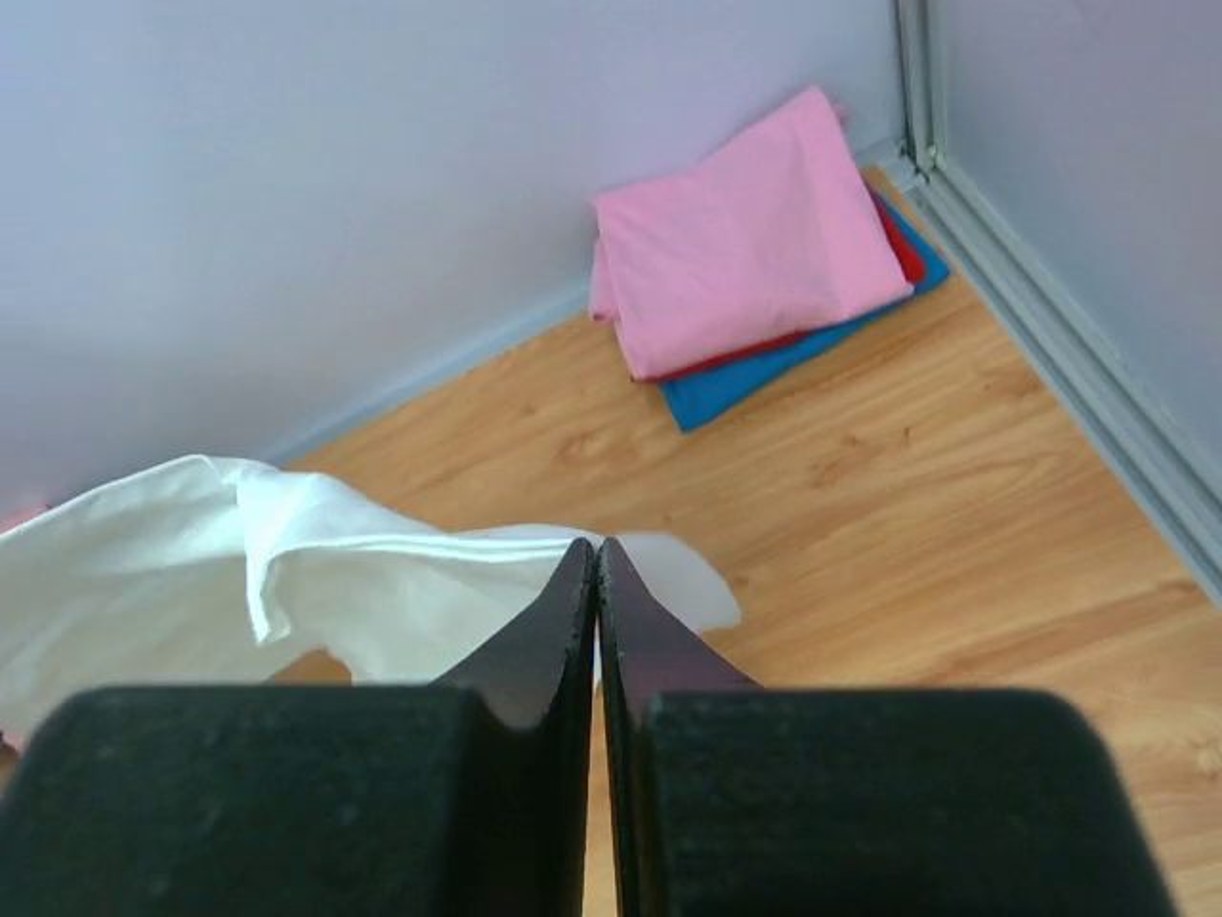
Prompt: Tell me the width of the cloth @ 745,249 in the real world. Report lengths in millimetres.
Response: Probably around 244 mm.

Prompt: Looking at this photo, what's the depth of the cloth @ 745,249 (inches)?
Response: 23.4 in or so.

